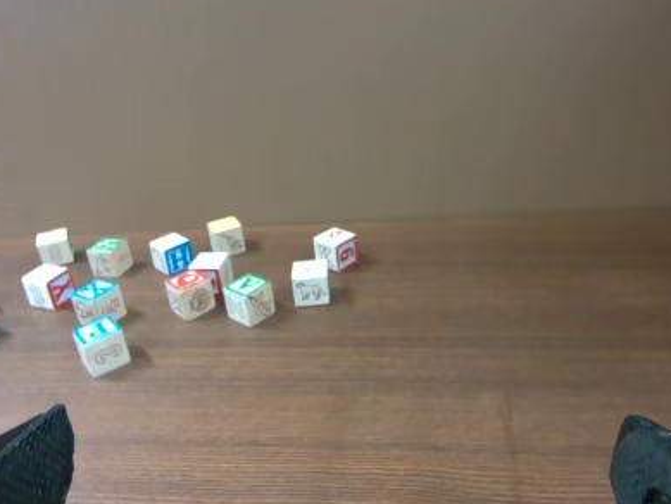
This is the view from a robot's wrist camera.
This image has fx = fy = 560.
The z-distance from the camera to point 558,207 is sixty-one centimetres.
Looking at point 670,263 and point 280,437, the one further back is point 670,263.
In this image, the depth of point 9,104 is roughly sixty-one centimetres.
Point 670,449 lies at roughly eight centimetres from the camera.
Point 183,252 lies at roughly fifty-five centimetres from the camera.
